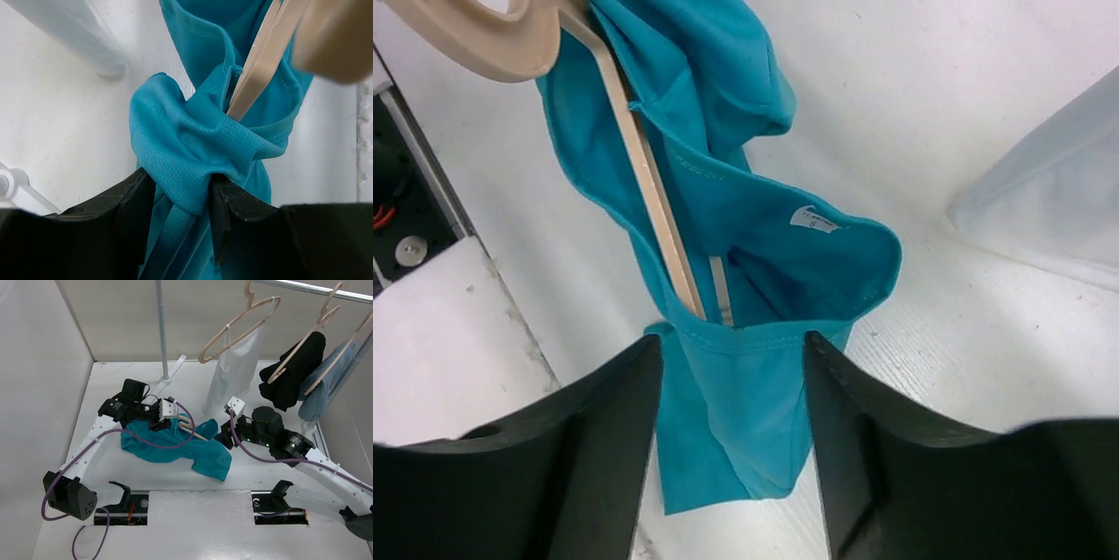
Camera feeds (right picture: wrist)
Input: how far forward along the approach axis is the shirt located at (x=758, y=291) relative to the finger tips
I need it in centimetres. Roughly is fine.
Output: roughly 14 cm
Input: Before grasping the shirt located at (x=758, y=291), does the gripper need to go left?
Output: no
